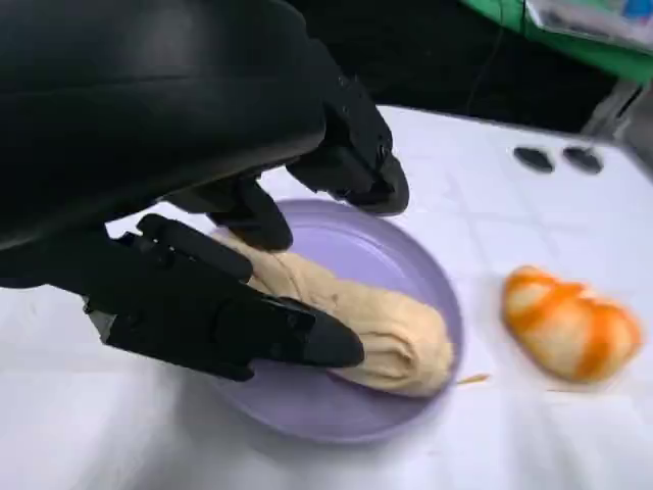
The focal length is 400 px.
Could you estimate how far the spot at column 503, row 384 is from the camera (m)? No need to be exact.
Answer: 0.29 meters.
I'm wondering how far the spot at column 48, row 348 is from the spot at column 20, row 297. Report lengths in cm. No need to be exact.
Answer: 5 centimeters.
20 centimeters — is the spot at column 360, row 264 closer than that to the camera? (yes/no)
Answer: No.
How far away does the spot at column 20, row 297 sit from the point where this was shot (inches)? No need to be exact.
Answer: 10 inches.
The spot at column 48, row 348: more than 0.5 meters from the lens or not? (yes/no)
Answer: No.
